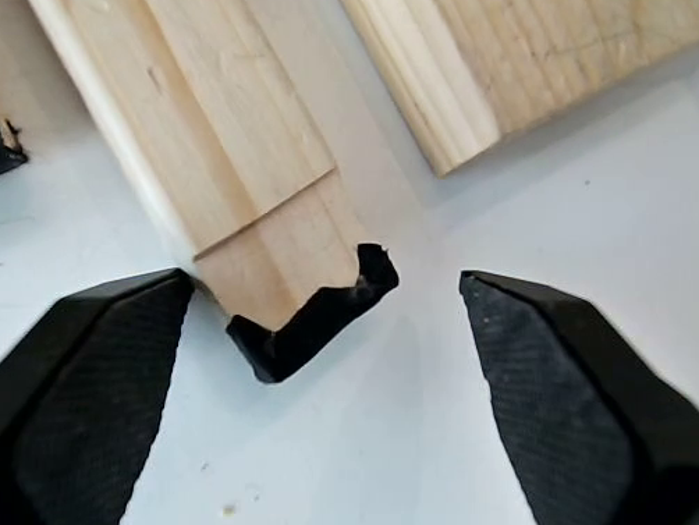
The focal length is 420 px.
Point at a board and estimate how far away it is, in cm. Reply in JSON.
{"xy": [187, 88], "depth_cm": 9.2}
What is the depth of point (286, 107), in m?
0.099
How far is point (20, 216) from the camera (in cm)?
9.9
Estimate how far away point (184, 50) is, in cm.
9.3
